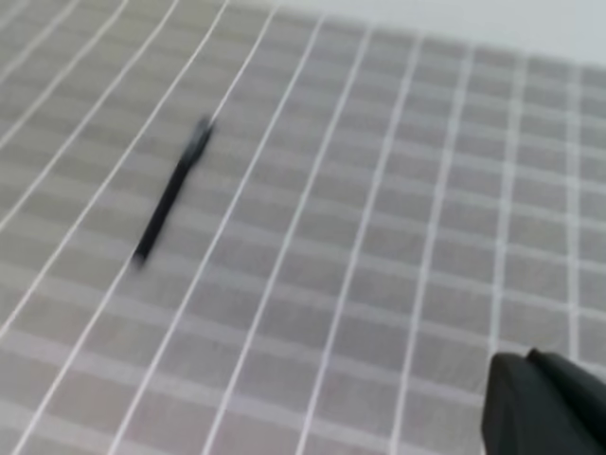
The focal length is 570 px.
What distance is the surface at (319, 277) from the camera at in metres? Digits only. 0.391
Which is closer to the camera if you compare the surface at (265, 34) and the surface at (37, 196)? surface at (37, 196)
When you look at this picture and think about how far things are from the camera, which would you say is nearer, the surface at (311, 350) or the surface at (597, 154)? surface at (311, 350)
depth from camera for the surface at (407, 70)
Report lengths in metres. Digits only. 0.543
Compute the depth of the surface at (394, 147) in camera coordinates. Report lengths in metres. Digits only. 0.477
